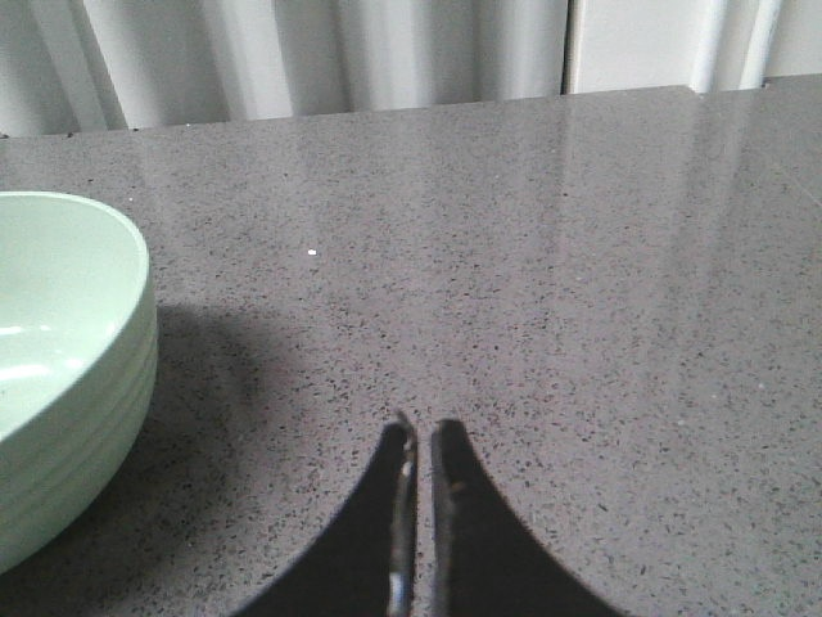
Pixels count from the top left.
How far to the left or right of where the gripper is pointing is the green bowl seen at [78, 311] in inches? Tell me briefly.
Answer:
Roughly 6.5 in to the left for the green bowl.
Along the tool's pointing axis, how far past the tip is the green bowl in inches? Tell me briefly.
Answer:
Around 7.8 in forward.
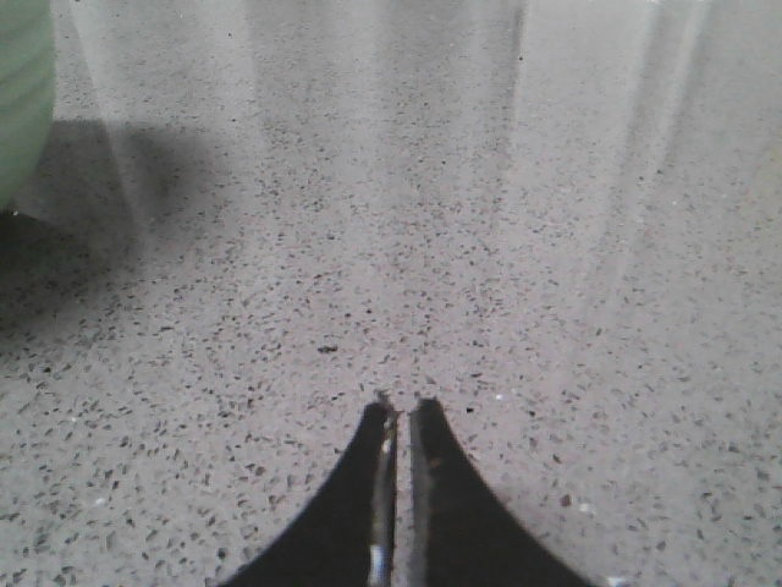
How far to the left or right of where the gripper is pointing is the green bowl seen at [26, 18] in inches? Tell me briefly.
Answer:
Roughly 4.5 in to the left for the green bowl.
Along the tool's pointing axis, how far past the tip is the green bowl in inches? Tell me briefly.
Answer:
Around 4.2 in forward.
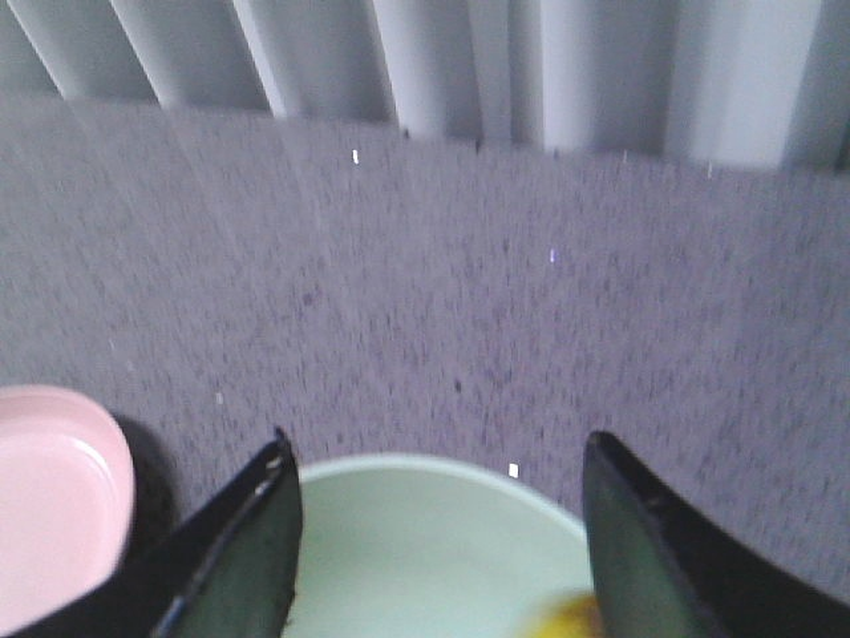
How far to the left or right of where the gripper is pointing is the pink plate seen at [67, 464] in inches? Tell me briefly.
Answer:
Roughly 7.6 in to the left for the pink plate.
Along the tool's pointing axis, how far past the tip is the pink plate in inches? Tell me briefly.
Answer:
Around 8.1 in forward.
